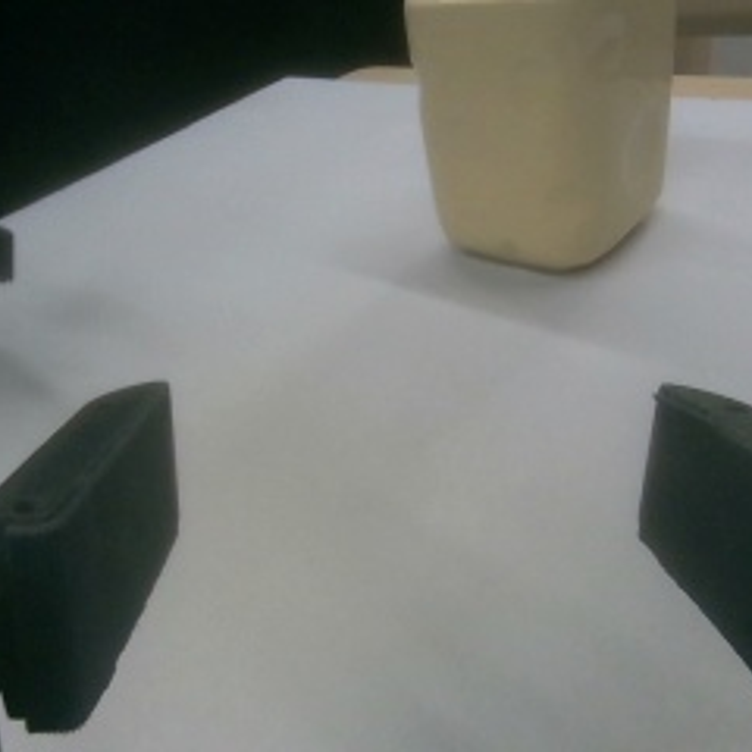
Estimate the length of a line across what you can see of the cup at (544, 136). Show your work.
True span ≈ 9.9 cm
Edges: (424, 136), (665, 136)
Span in pixels = 665 − 424 = 241 px
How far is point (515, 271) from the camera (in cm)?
30.3
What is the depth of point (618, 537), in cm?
18.6
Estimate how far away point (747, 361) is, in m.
0.228
